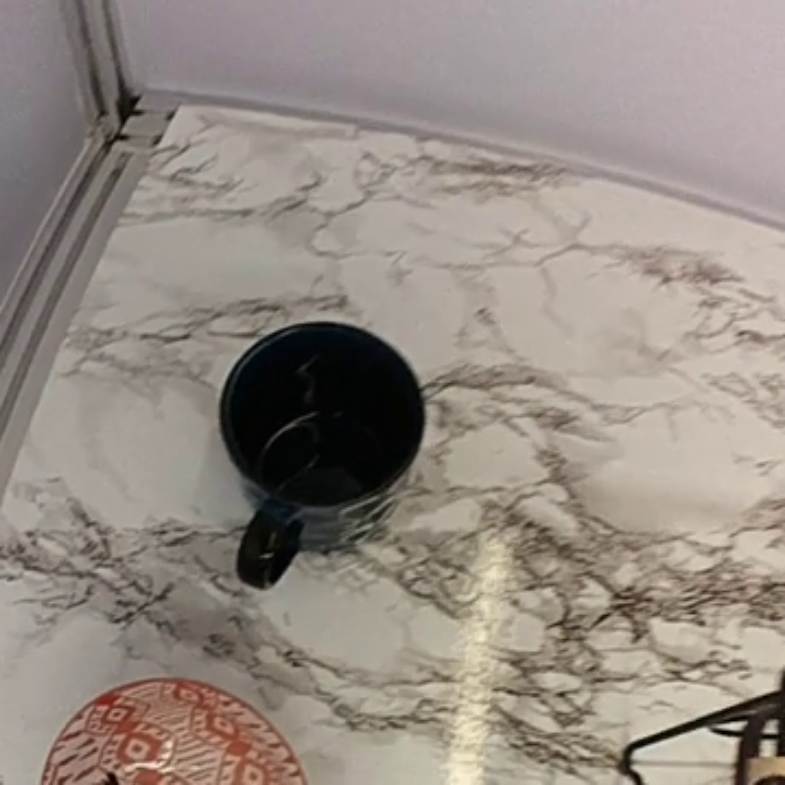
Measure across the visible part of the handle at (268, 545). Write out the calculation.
Real size ≈ 3.5 cm
Endpoints: (249, 585), (285, 513)
Size in the image = √((285 − 249)² + (585 − 513)²) = 80 px
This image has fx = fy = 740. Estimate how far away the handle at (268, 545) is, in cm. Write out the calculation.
Depth = focal length × real size / size in the image = 740 × 3.5 / 80 = 32.4 cm
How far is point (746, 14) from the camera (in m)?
0.391
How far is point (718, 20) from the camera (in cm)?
40.1
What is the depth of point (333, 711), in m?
0.345
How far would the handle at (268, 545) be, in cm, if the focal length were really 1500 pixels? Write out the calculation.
Depth = focal length × real size / size in the image = 1500 × 3.5 / 80 = 65.6 cm
